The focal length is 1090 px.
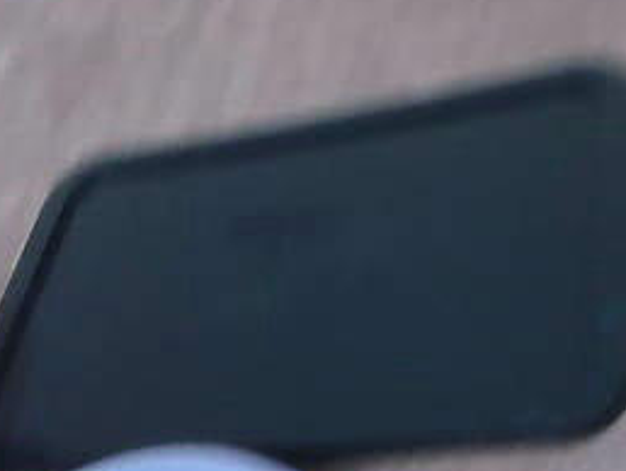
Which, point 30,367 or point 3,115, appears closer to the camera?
point 30,367

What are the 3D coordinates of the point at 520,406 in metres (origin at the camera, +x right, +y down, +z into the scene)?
(0.063, 0.052, 0.329)

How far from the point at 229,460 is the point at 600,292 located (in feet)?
0.416

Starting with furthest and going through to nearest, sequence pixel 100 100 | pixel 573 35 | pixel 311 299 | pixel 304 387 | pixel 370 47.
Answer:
pixel 100 100
pixel 370 47
pixel 573 35
pixel 311 299
pixel 304 387

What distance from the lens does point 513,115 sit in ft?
1.358

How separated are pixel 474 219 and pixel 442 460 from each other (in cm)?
9.3

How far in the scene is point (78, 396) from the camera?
421 millimetres

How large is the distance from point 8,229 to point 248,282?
0.503 feet

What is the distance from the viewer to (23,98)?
597 millimetres

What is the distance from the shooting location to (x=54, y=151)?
547 mm

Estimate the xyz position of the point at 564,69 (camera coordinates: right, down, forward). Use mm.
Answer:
(95, -63, 411)

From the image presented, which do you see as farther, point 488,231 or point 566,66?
point 566,66

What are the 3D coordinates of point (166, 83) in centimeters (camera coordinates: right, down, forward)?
(-7.0, -7.3, 54.3)

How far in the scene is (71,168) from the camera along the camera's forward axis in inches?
20.84

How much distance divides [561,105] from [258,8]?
199 mm

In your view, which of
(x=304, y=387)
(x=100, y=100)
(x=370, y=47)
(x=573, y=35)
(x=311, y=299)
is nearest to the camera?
(x=304, y=387)

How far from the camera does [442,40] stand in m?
0.468

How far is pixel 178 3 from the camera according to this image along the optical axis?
591mm

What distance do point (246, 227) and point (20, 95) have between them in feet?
0.708

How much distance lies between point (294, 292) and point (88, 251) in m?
0.114

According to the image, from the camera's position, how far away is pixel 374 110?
0.450 meters

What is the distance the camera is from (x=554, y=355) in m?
0.336

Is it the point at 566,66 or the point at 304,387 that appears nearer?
the point at 304,387
